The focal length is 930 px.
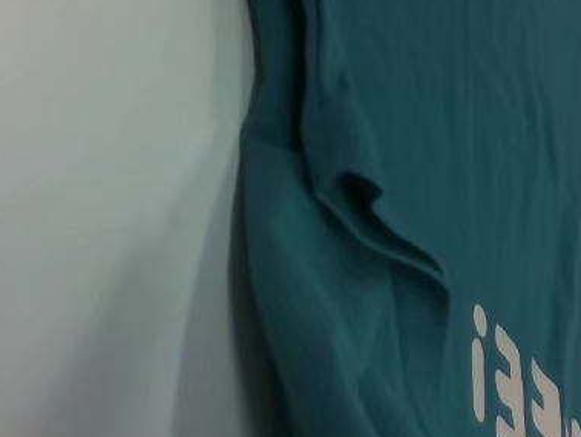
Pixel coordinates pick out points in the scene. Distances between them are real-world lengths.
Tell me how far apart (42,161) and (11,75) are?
1.8 cm

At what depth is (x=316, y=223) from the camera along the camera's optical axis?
25.5 cm

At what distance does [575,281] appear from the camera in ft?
1.64

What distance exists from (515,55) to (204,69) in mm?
304

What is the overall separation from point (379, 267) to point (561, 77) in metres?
0.35

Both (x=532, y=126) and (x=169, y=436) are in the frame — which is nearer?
(x=169, y=436)

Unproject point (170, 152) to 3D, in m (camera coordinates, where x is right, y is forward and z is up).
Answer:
(-0.029, 0.226, 0.016)

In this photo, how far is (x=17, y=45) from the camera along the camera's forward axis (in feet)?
0.62

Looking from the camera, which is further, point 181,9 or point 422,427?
point 422,427

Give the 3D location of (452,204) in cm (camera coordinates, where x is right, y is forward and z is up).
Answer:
(6.6, 38.1, 0.6)

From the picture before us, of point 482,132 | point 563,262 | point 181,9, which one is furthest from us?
point 563,262

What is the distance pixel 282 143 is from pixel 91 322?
0.09m

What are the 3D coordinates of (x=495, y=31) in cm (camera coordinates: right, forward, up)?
(10.5, 49.0, 9.6)

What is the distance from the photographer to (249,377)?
0.764 ft

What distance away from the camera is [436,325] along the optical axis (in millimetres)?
314

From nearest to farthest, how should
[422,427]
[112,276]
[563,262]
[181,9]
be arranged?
[112,276]
[181,9]
[422,427]
[563,262]

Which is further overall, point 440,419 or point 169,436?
point 440,419

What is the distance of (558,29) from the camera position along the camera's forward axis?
0.61 m

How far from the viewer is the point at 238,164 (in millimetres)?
252

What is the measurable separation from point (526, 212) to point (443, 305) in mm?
167

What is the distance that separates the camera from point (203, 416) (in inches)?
8.40

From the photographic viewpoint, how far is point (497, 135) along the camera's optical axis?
45.3 cm

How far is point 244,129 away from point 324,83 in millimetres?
25
